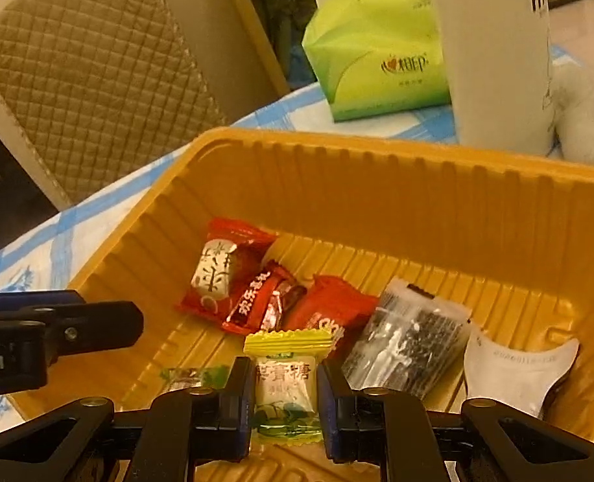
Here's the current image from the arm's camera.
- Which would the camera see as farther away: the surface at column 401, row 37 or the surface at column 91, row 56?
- The surface at column 91, row 56, it's more distant.
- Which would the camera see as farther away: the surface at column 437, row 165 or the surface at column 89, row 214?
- The surface at column 89, row 214, it's more distant.
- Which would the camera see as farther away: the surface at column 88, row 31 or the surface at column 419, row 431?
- The surface at column 88, row 31, it's more distant.
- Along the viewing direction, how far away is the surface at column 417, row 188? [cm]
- Roughly 23.4 cm from the viewpoint.
